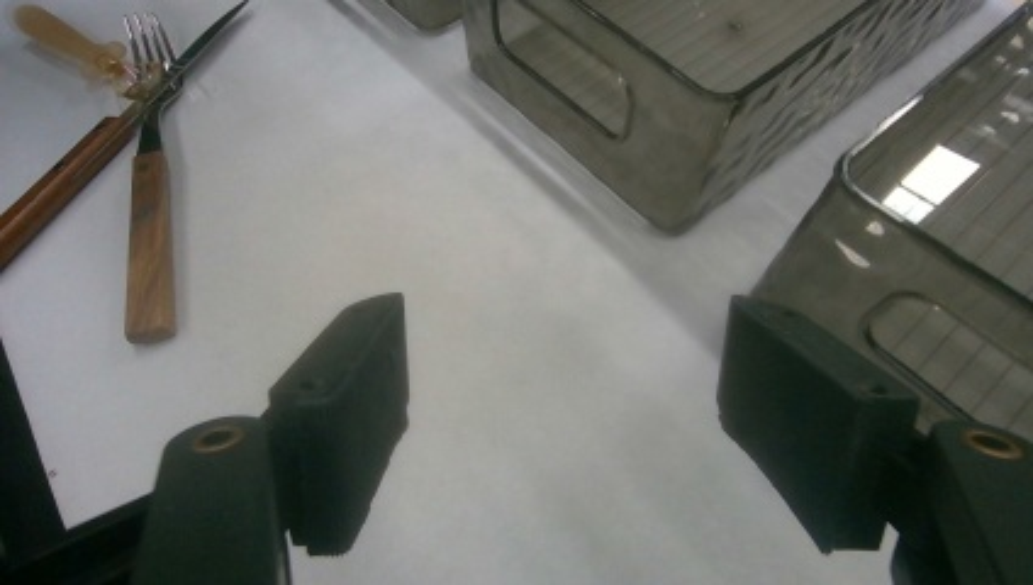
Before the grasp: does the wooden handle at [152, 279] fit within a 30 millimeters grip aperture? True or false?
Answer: true
